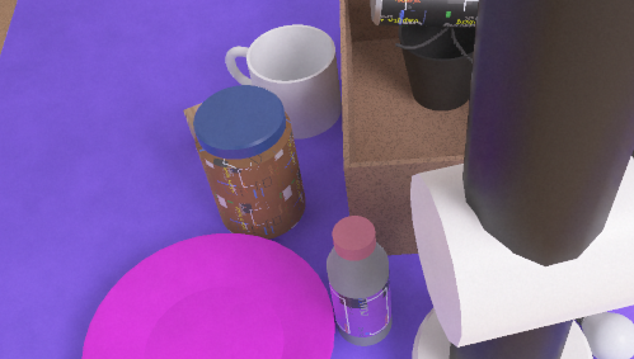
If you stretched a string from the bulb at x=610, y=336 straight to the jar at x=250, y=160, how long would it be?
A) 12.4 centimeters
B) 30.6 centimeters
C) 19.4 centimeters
B)
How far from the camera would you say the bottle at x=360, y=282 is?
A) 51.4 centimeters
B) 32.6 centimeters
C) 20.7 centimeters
A)
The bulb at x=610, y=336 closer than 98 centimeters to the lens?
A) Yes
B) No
A)
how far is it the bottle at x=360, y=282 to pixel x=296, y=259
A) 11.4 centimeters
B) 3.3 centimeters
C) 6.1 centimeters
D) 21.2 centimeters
A)
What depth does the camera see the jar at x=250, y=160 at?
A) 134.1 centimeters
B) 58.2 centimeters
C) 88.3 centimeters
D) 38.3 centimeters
B)
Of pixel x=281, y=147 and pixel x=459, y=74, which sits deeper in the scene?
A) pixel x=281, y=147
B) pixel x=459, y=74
B)
